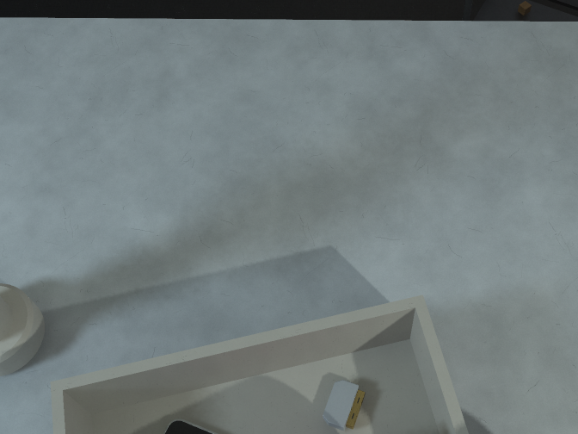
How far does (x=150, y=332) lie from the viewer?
685 millimetres

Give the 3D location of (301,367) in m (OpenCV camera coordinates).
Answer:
(0.011, 0.130, 0.655)

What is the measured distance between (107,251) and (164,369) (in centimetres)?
17.6

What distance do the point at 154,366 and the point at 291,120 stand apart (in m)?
0.312

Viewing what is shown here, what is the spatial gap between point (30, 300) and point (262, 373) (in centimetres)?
21.7

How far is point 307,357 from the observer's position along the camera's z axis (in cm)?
64.4

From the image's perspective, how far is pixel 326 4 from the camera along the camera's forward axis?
2106mm

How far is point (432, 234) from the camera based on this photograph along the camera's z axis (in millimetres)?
710

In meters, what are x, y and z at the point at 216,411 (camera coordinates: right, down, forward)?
(-0.062, 0.164, 0.642)

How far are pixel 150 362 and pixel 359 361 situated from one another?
0.179 m

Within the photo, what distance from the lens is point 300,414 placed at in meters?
0.635

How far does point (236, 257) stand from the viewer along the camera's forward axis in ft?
2.346

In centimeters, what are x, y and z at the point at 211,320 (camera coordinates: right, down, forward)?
(-7.0, 9.4, 68.6)

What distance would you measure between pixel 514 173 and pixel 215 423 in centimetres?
36.9

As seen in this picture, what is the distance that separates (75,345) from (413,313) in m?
0.305

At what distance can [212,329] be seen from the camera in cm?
68.2

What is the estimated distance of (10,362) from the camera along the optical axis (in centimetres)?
65.9

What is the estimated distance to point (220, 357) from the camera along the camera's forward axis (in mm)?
600
